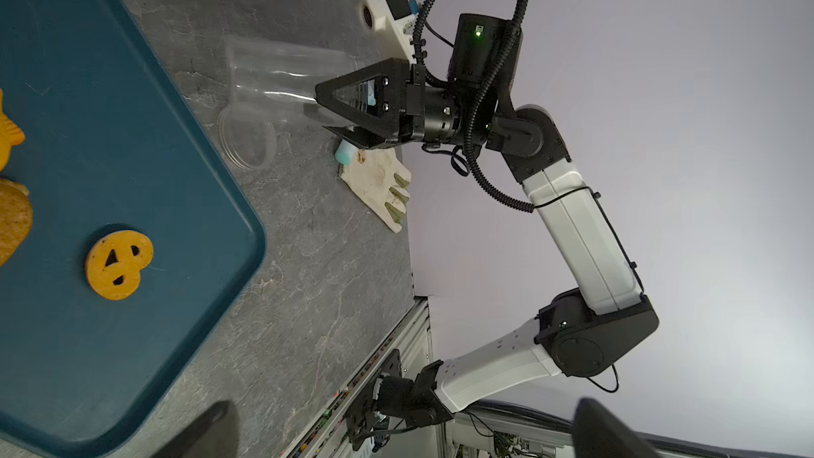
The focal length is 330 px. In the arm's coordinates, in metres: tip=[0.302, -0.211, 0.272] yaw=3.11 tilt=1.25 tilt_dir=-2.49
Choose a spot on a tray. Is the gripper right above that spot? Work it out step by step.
Tray: at (50, 363)
Spot straight below the gripper: (2, 357)
Gap right in the image ~ 0.022 m
Gap up in the image ~ -0.007 m
Image right, in the arm's axes = (cos(yaw), sin(yaw)) = (cos(3.11), sin(3.11)) = (-1.000, 0.032)
Image up, in the arm's axes = (-sin(yaw), cos(yaw)) = (-0.032, -1.000)
Move = gap right * image right + gap up * image up = 0.022 * (-1.000, 0.032) + (-0.007) * (-0.032, -1.000) = (-0.022, 0.008) m
Goal = tip + move = (0.302, -0.211) + (-0.022, 0.008) = (0.280, -0.203) m
Length of the move = sqrt((-0.022)**2 + 0.008**2) = 0.023 m
Lined up (within 0.02 m)? 0.023 >= 0.02, so no
